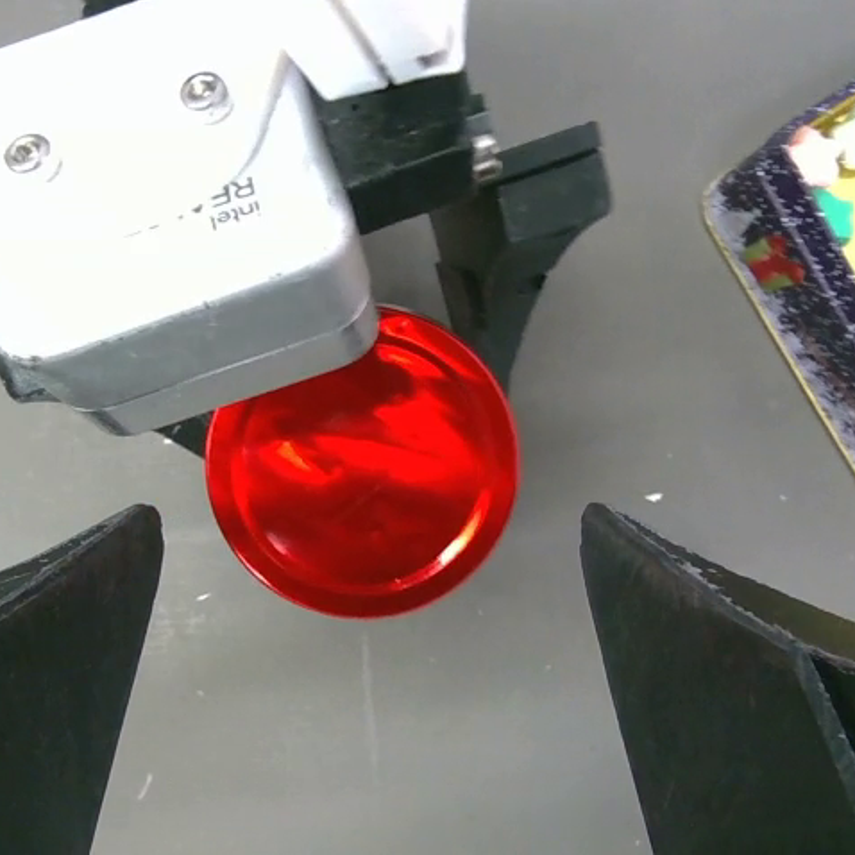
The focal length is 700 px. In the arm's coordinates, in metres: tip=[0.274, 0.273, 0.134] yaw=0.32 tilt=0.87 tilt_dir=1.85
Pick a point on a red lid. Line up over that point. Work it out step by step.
Red lid: pixel (362, 480)
Where the gripper would land: (370, 526)
Gap right in the image ≈ -0.002 m
Gap up in the image ≈ 0.010 m
Image right, in the arm's axes = (cos(yaw), sin(yaw)) = (cos(0.32), sin(0.32)) = (0.949, 0.315)
Image up, in the arm's axes = (-sin(yaw), cos(yaw)) = (-0.315, 0.949)
Move = gap right * image right + gap up * image up = -0.002 * (0.949, 0.315) + 0.010 * (-0.315, 0.949) = (-0.005, 0.009) m
Goal = tip + move = (0.274, 0.273) + (-0.005, 0.009) = (0.269, 0.282) m
Length of the move = sqrt((-0.005)^2 + 0.009^2) = 0.010 m
Lined up before moving (within 0.02 m)? 0.010 < 0.02, so yes
